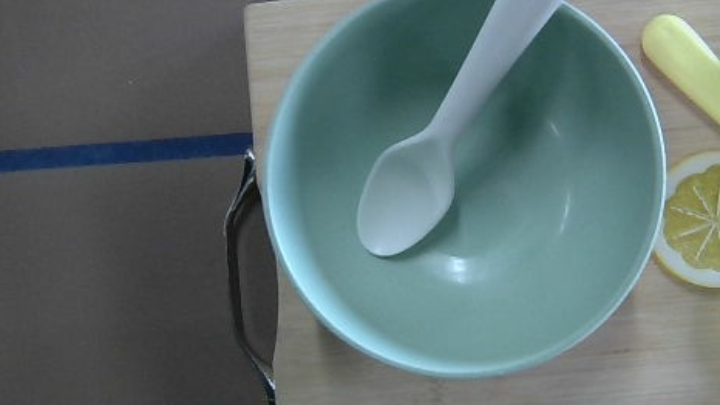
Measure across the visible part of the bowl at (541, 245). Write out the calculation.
Real size ≈ 13.6 cm
Edge pixels: (275, 112), (652, 246)
Apparent size = √((652 - 275)² + (246 - 112)²) = 400 px
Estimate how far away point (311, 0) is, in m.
0.32
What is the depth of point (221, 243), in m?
0.33
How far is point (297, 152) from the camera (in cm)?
26.1
